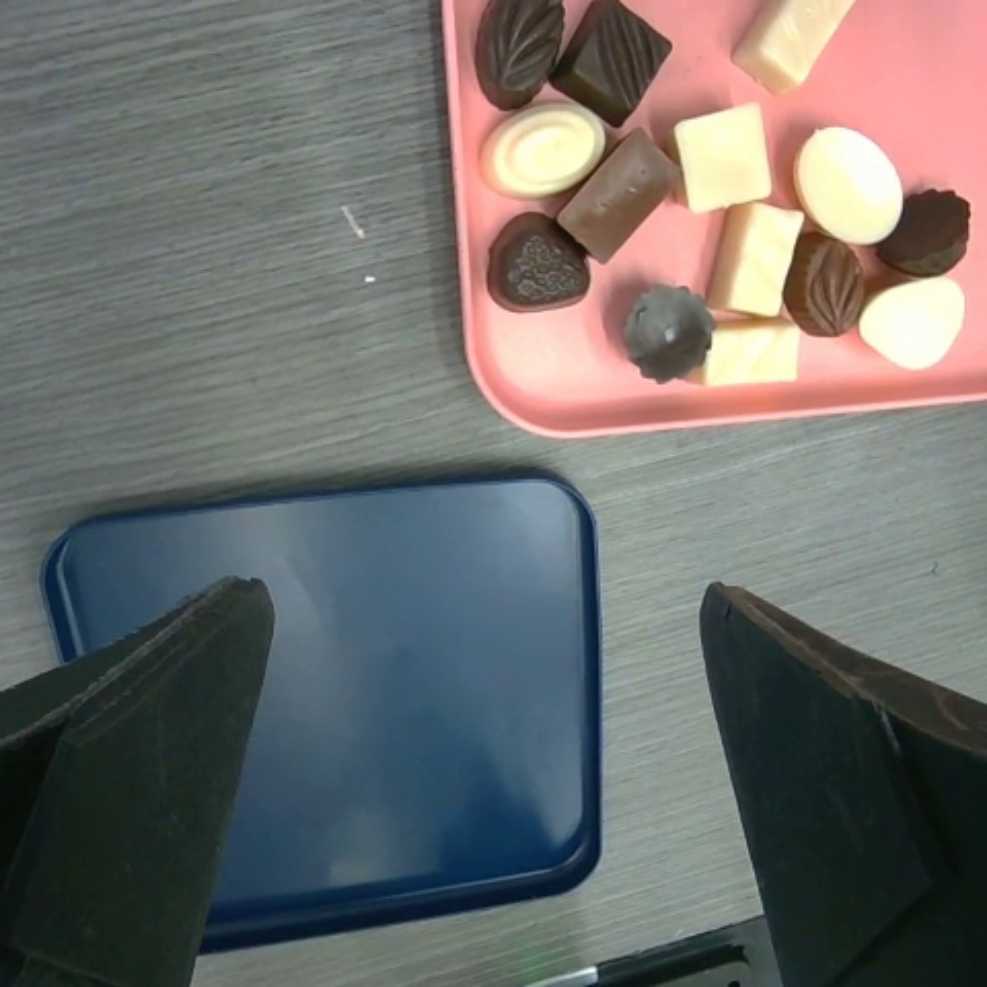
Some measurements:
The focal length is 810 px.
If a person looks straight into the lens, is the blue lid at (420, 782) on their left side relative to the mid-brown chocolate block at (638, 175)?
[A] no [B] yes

A

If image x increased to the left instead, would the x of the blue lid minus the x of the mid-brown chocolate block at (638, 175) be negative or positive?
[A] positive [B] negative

A

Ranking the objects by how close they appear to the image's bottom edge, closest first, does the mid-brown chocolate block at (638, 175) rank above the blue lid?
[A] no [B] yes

A

